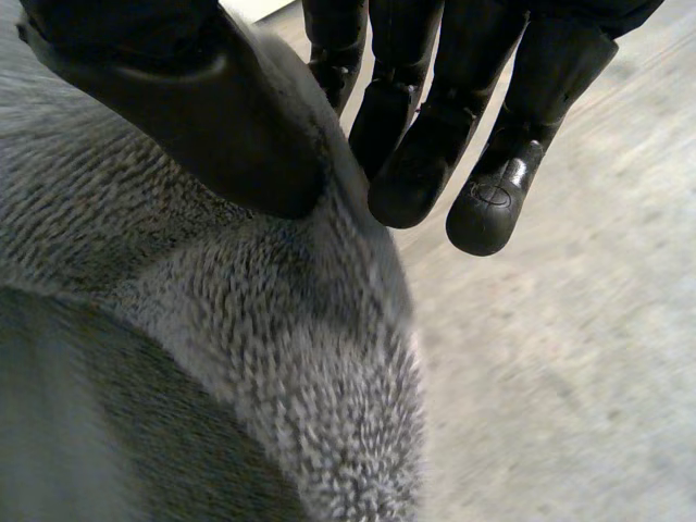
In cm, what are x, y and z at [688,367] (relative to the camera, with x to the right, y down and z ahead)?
(40.7, 13.0, 50.1)

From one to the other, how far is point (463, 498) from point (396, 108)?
53.0cm

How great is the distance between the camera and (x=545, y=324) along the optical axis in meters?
0.545

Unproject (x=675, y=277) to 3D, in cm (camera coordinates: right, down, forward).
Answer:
(41.4, 2.6, 52.9)

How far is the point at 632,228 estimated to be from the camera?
55.5cm

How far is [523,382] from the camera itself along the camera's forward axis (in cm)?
53.4

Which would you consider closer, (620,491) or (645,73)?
(620,491)

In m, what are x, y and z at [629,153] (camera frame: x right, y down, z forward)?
(0.391, -0.142, 0.582)

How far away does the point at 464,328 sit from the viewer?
1.839ft

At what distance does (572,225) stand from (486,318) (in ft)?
0.561

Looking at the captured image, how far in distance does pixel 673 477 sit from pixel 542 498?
0.142m

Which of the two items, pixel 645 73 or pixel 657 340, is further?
pixel 645 73

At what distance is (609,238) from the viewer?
21.93 inches

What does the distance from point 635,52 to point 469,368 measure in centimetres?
52.1

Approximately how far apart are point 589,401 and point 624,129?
1.225 ft

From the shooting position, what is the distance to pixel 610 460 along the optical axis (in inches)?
19.47

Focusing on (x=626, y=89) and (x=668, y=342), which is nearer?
(x=668, y=342)

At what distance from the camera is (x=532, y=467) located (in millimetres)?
511

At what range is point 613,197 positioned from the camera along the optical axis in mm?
570

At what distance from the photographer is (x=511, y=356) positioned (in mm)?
543
